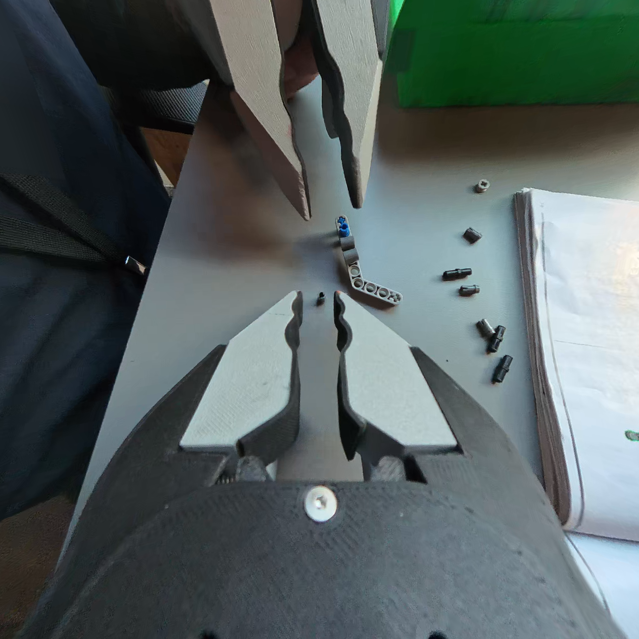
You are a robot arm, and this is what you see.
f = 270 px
Operator: So how far away from us is the green bin seen at (519, 52) in this picture?
Robot: approx. 6.7 inches
Operator: Guess how far the small dark pin seen at (320, 299) is from the lens.
Robot: approx. 6.3 inches
Operator: Tell me the distance between the camera and the surface at (560, 190).
Robot: approx. 7.3 inches
Operator: need distance the green bin seen at (519, 52) to the small dark pin seen at (320, 299)
Robot: approx. 7.9 inches
